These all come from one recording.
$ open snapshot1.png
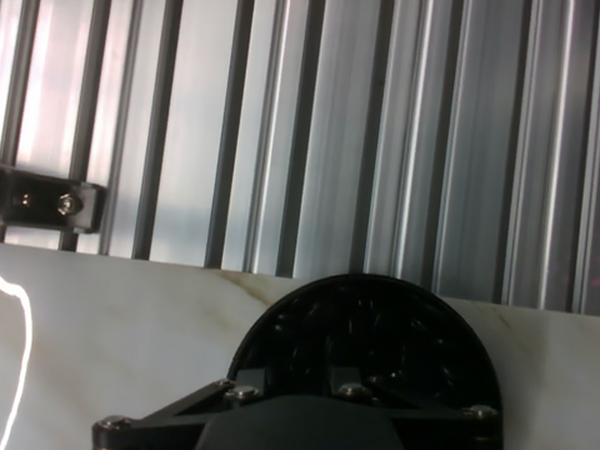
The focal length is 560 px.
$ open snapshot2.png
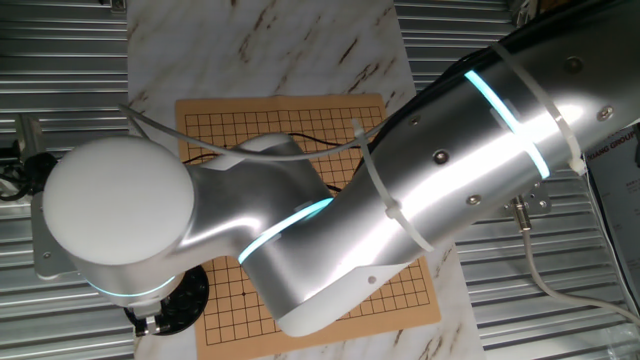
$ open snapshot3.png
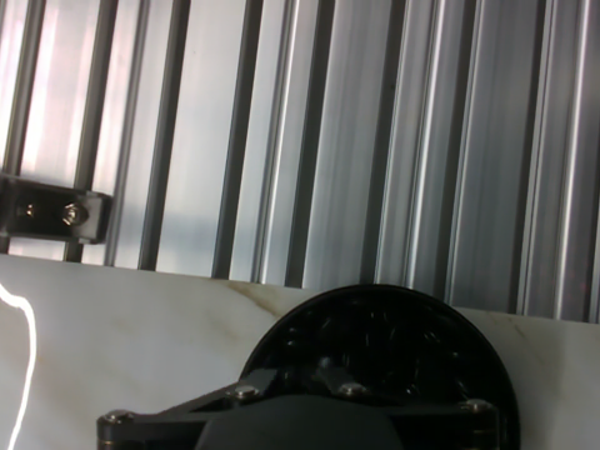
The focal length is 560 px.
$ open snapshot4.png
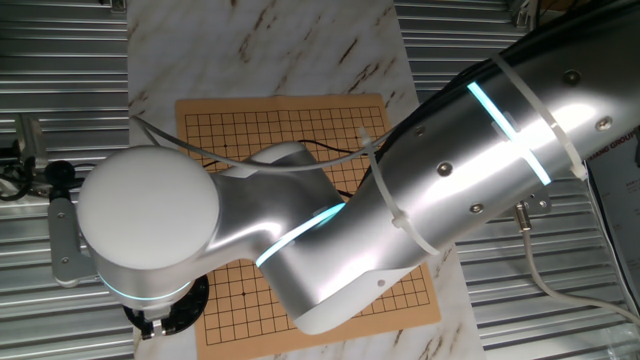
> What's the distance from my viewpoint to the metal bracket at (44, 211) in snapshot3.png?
28.5 cm
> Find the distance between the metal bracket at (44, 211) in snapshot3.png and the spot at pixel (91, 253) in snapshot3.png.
3.4 cm
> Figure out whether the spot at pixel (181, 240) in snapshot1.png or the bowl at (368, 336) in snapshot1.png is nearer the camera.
The bowl at (368, 336) in snapshot1.png
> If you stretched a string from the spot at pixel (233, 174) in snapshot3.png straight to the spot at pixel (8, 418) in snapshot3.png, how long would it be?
17.4 cm
